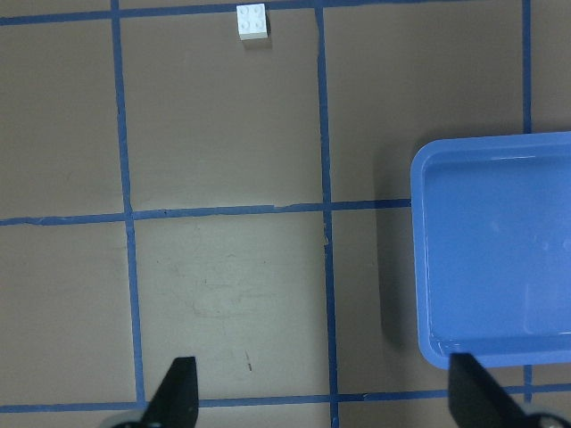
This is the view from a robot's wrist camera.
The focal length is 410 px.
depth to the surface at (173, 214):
20 inches
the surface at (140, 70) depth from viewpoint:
20 inches
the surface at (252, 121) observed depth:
20 inches
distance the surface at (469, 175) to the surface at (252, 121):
11 inches
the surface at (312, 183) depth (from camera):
20 inches
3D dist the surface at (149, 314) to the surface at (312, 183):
10 inches
